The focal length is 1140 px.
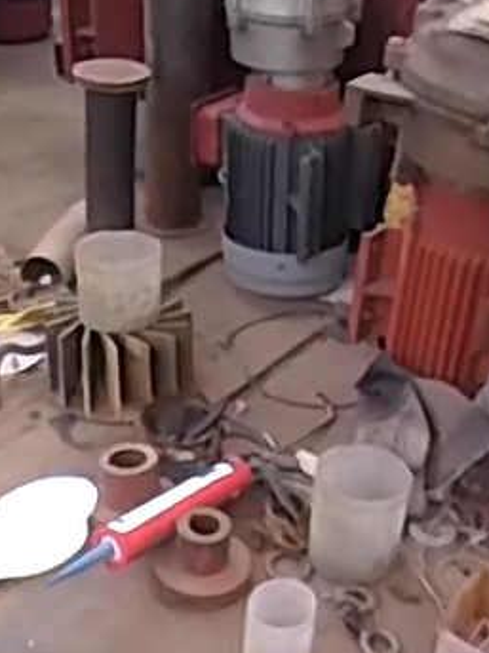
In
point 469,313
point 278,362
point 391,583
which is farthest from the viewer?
point 278,362

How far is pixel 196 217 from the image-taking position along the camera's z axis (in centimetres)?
250.3

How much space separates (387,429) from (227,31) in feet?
2.543

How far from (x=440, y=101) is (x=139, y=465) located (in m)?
0.614

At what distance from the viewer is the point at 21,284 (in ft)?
6.813

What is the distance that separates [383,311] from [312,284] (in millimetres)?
368

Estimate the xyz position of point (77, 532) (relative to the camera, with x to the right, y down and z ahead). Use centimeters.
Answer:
(-21.4, 26.3, 145.4)

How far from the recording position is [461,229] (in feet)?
5.231

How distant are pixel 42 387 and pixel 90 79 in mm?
576

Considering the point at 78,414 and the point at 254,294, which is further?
the point at 254,294

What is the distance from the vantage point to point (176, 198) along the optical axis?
2470 millimetres

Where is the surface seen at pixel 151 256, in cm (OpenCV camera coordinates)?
(-13.7, -10.3, 169.7)

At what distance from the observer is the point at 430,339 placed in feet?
5.574

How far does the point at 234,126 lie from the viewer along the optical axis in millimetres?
2073

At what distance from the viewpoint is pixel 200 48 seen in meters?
2.150

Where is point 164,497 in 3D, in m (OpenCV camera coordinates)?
(-0.100, 0.215, 1.428)

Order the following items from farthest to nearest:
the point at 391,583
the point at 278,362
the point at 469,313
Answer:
the point at 278,362, the point at 469,313, the point at 391,583

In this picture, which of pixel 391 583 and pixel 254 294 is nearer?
pixel 391 583

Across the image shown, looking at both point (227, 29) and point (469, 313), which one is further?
point (227, 29)

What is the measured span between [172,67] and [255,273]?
1.485 ft

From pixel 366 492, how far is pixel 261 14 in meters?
0.889

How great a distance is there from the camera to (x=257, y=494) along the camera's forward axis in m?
1.553

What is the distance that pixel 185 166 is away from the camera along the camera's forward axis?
8.067ft
